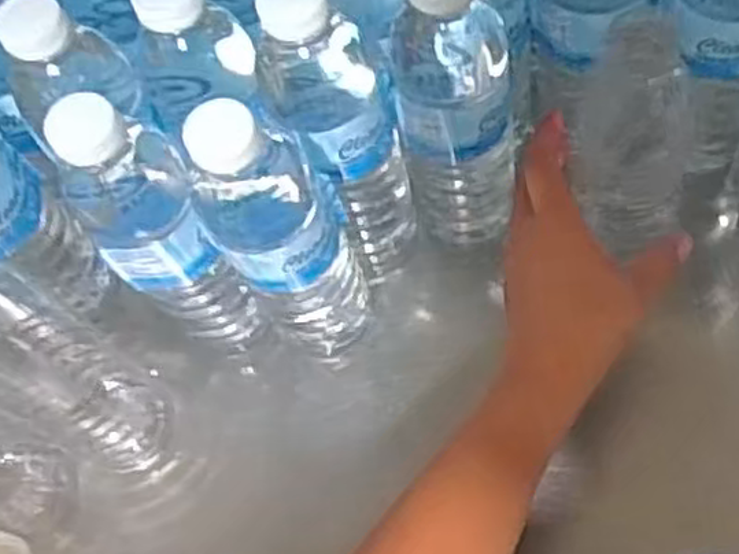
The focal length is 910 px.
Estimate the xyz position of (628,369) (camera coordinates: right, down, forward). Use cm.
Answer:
(16.3, 5.8, 55.2)

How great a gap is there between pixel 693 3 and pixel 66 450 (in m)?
0.442

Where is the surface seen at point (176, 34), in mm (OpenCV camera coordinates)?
(-87, -111, 453)

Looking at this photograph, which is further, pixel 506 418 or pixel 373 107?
pixel 373 107

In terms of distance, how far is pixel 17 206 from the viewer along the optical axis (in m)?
0.505

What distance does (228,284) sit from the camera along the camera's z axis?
1.723 ft

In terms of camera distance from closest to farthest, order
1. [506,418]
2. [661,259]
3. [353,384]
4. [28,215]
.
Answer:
[506,418] → [661,259] → [28,215] → [353,384]

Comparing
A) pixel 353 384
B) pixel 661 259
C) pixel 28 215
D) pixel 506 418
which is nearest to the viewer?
pixel 506 418

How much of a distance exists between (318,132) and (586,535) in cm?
26.8

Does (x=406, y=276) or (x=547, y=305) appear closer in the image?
(x=547, y=305)

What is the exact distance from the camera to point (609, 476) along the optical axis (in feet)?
1.715

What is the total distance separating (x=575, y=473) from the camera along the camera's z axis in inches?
20.81

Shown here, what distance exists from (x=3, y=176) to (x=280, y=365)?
0.186m

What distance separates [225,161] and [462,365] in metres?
0.260

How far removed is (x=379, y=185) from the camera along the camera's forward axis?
1.722 feet

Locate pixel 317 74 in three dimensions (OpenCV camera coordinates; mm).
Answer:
(-23, -96, 460)

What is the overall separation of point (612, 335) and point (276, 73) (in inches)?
7.98

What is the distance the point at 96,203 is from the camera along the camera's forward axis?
1.471ft

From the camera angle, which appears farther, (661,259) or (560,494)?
(560,494)

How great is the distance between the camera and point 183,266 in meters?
0.485

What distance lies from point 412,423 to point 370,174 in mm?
173

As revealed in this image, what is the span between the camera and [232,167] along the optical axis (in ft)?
1.344

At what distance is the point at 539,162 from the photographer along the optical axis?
465mm
